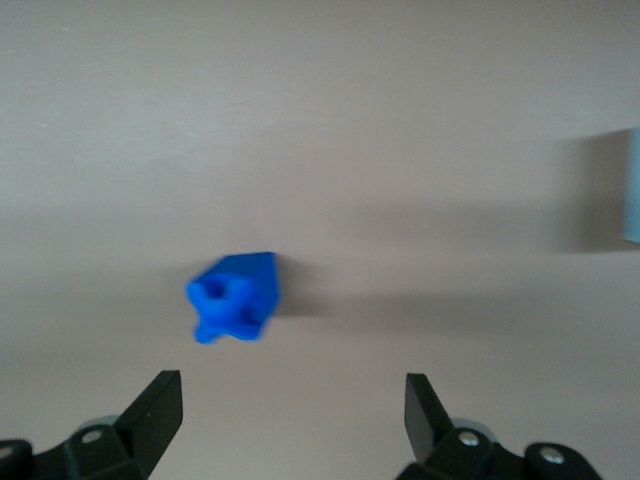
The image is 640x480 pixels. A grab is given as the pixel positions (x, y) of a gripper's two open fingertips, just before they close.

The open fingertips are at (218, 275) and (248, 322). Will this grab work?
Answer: No

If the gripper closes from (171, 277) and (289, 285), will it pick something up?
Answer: Yes

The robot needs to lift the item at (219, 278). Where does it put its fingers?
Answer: [[203, 251], [263, 345]]

